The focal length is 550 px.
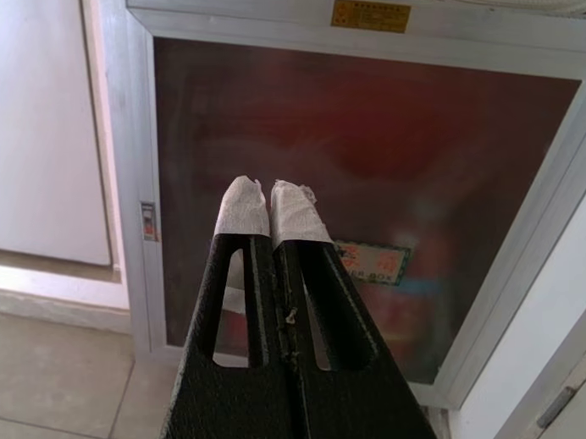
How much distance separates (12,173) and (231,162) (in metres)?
0.619

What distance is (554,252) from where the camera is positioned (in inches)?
34.88

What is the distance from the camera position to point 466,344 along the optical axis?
41.65 inches

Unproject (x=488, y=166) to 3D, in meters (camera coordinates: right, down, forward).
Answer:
(0.272, -0.076, 0.821)

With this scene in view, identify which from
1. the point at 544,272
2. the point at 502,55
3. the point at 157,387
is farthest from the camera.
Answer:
the point at 157,387

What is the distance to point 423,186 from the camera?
2.795ft

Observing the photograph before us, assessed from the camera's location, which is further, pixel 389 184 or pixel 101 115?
pixel 101 115

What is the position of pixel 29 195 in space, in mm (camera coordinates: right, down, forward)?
(-612, -55, 1198)

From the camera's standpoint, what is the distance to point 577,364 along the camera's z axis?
838mm

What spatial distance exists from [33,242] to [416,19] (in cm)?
104.0

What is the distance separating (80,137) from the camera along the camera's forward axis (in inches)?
43.14

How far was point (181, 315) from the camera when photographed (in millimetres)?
1103

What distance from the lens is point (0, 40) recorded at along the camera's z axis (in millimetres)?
967

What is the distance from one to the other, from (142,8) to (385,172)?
1.368 feet

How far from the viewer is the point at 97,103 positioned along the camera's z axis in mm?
1043

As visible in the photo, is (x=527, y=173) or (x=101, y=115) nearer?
(x=527, y=173)

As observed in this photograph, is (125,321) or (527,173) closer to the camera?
(527,173)

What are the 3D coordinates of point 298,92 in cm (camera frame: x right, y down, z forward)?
(0.4, -17.6, 77.0)

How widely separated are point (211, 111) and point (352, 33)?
0.226 metres

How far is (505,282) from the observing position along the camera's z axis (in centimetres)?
94.4

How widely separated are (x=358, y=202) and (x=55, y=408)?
887mm

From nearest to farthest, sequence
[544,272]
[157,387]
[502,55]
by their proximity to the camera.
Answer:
[502,55], [544,272], [157,387]

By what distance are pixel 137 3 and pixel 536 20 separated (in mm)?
493
